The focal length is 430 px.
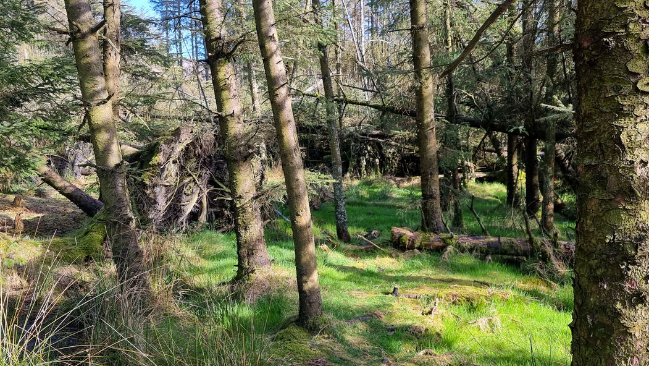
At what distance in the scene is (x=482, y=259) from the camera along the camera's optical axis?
799 centimetres

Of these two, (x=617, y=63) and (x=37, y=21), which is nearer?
(x=617, y=63)

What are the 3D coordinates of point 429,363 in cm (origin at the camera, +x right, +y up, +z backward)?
(95, -164, -399)

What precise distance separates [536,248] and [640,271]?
19.5 feet

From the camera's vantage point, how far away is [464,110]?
12.1 metres

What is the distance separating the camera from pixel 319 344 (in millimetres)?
4096

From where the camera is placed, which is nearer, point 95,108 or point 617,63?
point 617,63

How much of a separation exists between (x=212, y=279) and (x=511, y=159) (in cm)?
829

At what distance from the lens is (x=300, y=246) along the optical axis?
4268 millimetres

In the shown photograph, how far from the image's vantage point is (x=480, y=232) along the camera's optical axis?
10205mm

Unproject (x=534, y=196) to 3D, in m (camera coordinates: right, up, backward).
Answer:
(4.94, -0.31, -10.44)

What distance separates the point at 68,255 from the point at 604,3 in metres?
7.42

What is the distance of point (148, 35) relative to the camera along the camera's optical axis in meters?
13.2

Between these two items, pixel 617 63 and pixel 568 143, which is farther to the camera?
pixel 568 143

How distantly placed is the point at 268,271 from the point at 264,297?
1.65 ft

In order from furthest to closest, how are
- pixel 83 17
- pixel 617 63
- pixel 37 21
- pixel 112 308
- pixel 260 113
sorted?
1. pixel 260 113
2. pixel 37 21
3. pixel 83 17
4. pixel 112 308
5. pixel 617 63

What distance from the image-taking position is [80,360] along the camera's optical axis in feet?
11.2

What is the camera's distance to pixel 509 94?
936 cm

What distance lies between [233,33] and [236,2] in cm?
112

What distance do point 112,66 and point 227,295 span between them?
7317 mm

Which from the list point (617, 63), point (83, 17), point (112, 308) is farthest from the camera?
point (83, 17)

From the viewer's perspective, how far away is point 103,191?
5217 millimetres

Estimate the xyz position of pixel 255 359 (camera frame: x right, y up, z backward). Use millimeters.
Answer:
(-494, -1267, -3098)
